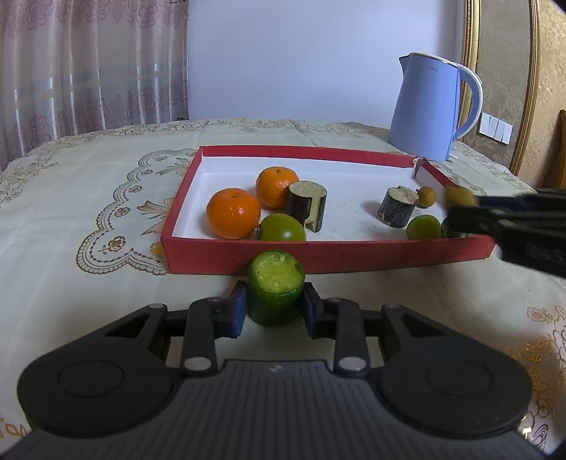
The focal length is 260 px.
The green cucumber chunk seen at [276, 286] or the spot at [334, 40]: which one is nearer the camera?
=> The green cucumber chunk seen at [276, 286].
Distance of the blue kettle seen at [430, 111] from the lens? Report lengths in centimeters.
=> Approx. 44.1cm.
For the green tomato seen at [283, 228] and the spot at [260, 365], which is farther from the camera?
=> The green tomato seen at [283, 228].
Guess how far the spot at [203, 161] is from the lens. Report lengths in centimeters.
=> Approx. 31.2cm.
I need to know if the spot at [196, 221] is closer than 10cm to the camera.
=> No.
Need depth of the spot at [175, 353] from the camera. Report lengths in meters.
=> Approx. 0.125m.
